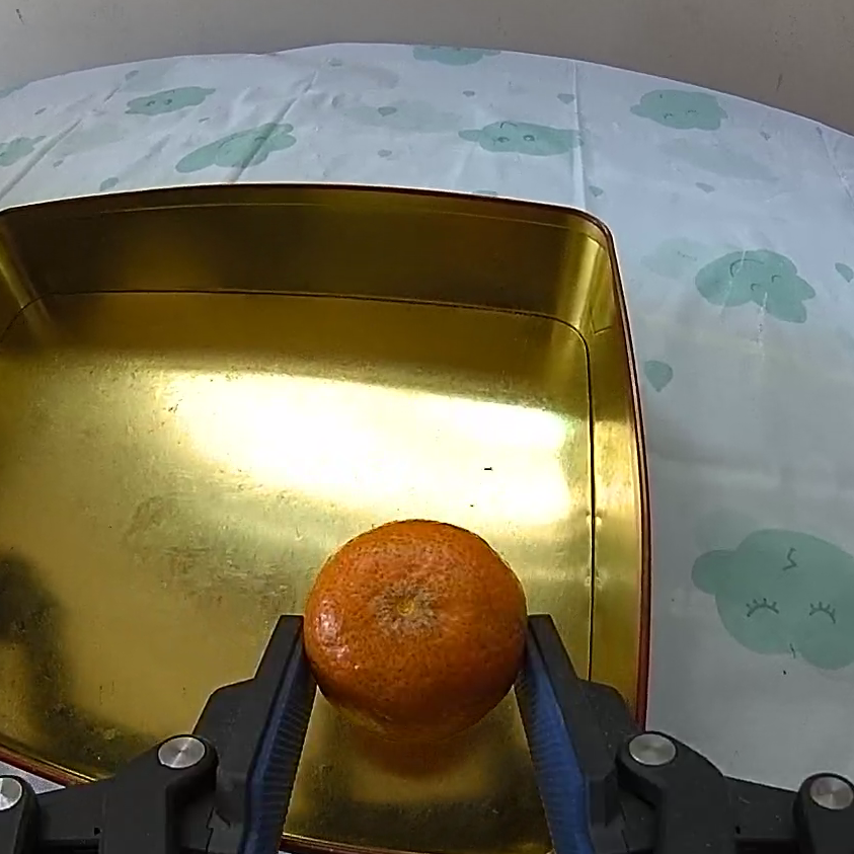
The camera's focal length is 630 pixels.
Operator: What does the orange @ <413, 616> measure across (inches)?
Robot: approximately 1.5 in
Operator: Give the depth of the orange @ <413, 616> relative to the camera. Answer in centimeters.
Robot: approximately 10.1 cm
